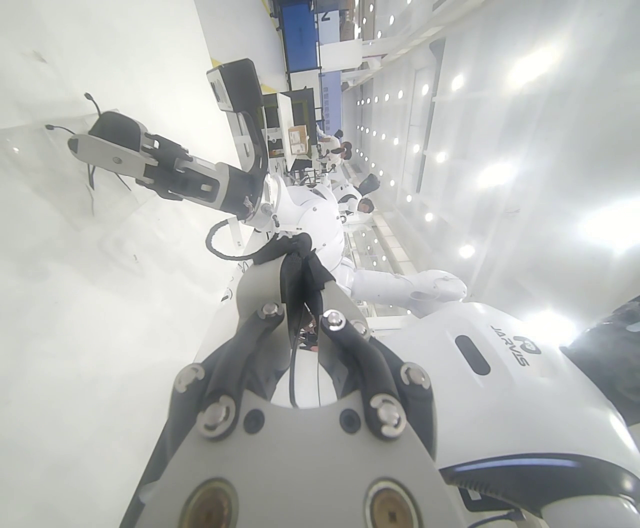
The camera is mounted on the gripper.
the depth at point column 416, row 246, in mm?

Roughly 5310 millimetres.

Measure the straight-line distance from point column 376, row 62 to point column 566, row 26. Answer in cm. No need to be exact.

Roughly 377 centimetres.

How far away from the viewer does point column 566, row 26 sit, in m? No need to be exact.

Roughly 2.73 metres.

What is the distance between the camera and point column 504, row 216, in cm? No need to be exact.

Roughly 367 centimetres.

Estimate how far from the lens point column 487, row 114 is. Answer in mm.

Roughly 3726 millimetres.

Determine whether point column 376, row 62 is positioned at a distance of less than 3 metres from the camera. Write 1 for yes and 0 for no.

0

